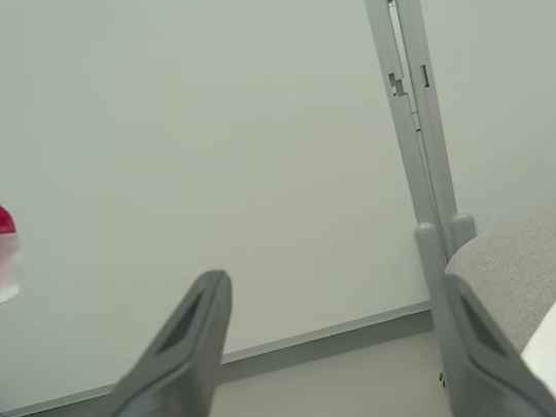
depth of the point at (314, 220):
35.2 in
range to the point at (125, 400):
3.0 in
greater camera distance (the point at (293, 345), the point at (182, 258)):
the point at (293, 345)
camera range to the point at (26, 10):
32.0 in
real distance the point at (301, 64) to the point at (245, 150):
6.6 in
the point at (301, 64) observed depth:
32.2 in
est. distance the point at (293, 345) to the point at (314, 220):
13.0 in
the point at (245, 150) camera range:
34.0 in
